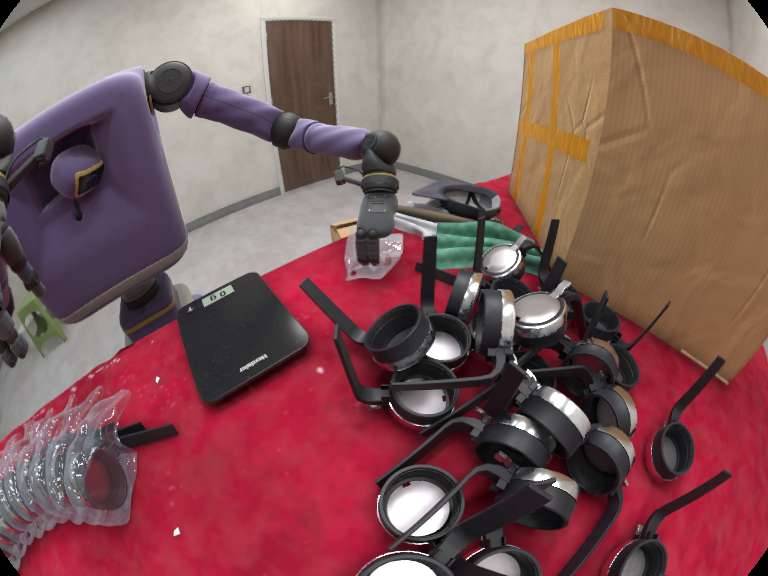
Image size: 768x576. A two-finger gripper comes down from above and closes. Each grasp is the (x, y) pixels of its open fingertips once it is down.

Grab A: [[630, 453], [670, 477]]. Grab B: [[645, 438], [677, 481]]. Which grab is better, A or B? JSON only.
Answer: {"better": "B", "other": "finger_hits_object"}

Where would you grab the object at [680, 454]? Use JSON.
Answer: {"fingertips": [[654, 427], [673, 484]]}

